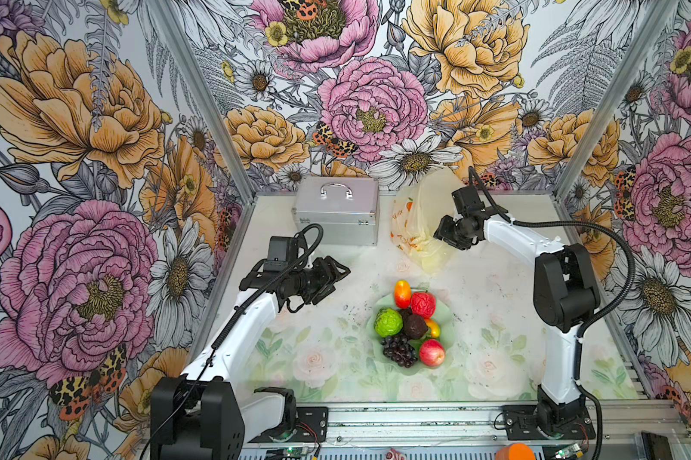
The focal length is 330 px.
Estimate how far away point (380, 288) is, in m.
0.991
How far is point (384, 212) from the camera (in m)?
1.173
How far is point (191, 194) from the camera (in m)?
0.931
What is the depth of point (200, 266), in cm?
97.5
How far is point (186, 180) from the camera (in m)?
0.905
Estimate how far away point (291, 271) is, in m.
0.704
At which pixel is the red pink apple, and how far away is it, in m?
(431, 350), 0.765 m
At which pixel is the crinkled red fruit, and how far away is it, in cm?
(423, 303), 85.1 cm
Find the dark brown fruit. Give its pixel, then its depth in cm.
(415, 327), 80.4 cm
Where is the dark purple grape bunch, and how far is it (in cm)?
(397, 348), 79.8 cm
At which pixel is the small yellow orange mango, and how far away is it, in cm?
(434, 329), 84.4 cm
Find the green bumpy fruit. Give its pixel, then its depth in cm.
(387, 321), 80.7 cm
